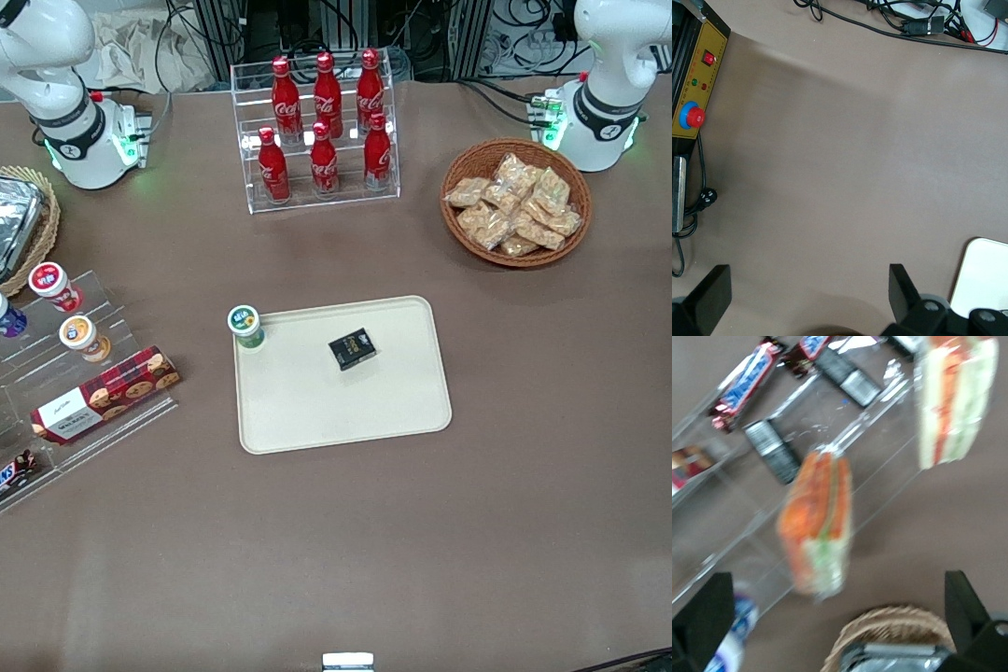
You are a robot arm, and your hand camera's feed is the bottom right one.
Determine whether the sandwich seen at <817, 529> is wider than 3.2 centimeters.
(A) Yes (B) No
(A) Yes
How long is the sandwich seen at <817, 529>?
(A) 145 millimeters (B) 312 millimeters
(A) 145 millimeters
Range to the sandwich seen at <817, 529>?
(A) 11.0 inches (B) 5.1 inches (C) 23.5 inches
(A) 11.0 inches
